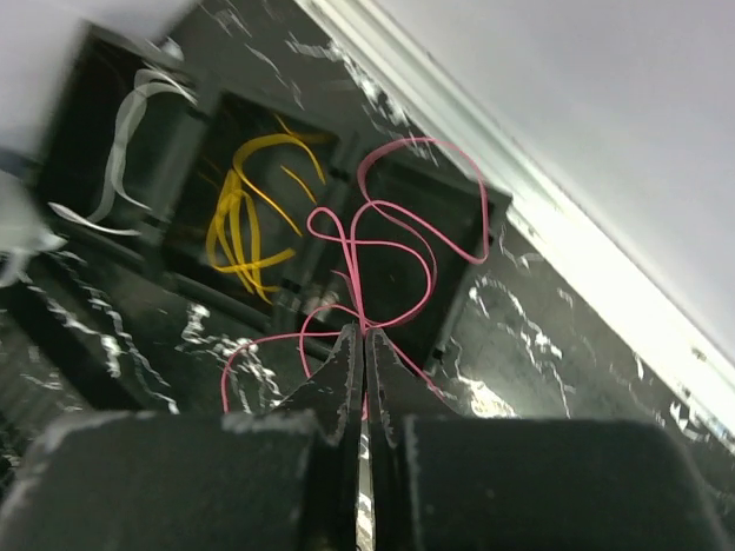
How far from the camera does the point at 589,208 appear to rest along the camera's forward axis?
409mm

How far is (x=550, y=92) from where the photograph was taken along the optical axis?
1.070 ft

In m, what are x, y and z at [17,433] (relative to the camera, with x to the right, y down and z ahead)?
(-0.350, 0.158, 0.457)

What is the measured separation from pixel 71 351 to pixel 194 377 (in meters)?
0.126

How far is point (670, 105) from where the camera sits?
24.0cm

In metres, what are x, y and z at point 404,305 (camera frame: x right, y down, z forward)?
(0.033, 0.026, 0.406)

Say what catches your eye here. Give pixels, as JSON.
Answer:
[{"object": "thin red-pink cable", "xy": [396, 244]}, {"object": "yellow-orange cable", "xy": [249, 213]}]

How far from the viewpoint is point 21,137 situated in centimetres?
41.7

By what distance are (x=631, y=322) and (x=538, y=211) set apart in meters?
0.123

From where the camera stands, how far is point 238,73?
431mm

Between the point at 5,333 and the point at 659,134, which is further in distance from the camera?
the point at 5,333

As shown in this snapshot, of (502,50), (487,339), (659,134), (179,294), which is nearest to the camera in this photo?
(659,134)

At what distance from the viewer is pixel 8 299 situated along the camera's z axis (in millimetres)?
392

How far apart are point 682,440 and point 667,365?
2.53 inches

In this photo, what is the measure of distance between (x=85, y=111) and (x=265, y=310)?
0.233m

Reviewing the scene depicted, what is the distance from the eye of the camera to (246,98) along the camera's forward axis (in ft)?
1.133

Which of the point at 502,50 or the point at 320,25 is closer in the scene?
the point at 502,50

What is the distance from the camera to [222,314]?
431mm
